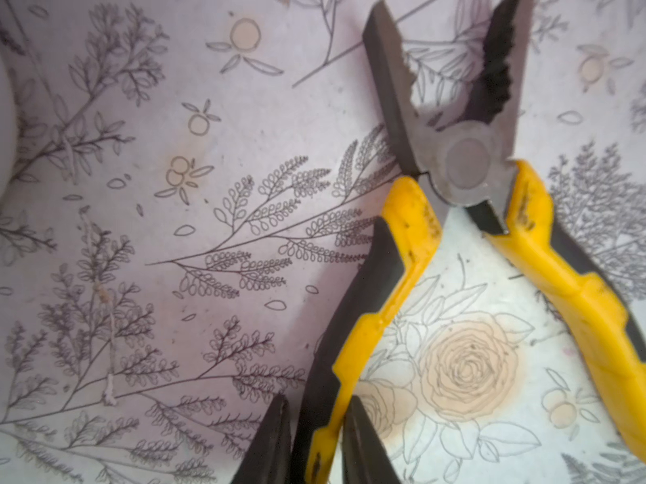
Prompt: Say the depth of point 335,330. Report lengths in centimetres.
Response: 8.0 centimetres.

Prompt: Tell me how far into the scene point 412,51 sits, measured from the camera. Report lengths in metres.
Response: 0.076 metres.

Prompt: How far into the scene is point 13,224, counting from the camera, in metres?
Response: 0.081 metres.

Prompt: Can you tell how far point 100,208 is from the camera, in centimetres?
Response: 8.1 centimetres.

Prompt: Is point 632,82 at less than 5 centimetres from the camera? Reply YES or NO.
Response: NO.

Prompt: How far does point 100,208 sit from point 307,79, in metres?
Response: 0.070 metres.

